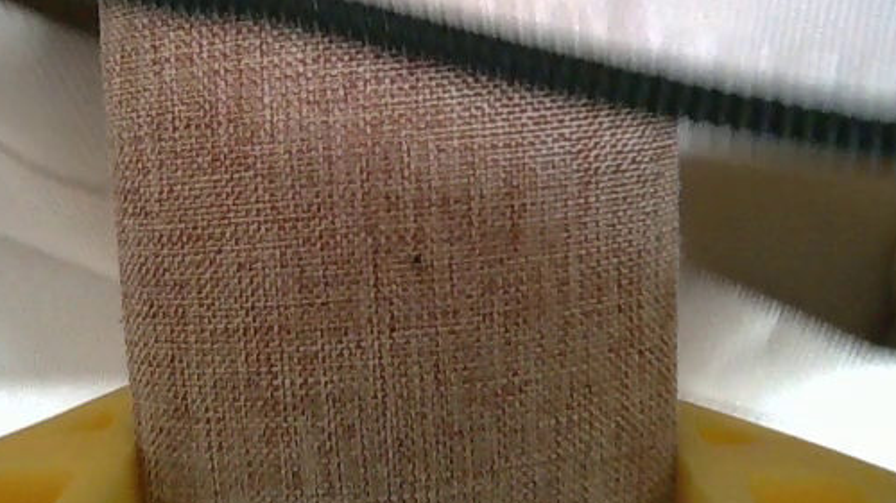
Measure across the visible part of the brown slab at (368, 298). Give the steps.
True size ≈ 5.5 cm
Edge pixels: (122, 298), (676, 298)
Size in the image = 676 − 122 = 554 px
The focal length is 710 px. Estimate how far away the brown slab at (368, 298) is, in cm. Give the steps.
Distance from the camera = focal length × true size ÷ size in the image = 710 × 5.5 ÷ 554 = 7.0 cm
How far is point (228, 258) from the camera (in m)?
0.07
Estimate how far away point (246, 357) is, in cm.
6.8
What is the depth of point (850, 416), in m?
0.20
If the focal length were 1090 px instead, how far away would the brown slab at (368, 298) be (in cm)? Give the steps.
Distance from the camera = focal length × true size ÷ size in the image = 1090 × 5.5 ÷ 554 = 10.8 cm
